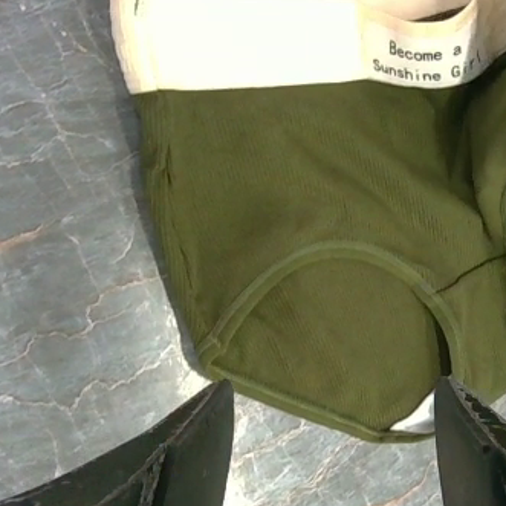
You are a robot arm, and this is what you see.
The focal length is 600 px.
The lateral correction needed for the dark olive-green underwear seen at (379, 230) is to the right.
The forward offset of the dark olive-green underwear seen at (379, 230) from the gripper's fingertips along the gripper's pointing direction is 14.6 centimetres.
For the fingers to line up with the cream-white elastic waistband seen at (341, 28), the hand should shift 0.3 centimetres to the right.
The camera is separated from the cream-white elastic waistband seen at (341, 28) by 27.6 centimetres.
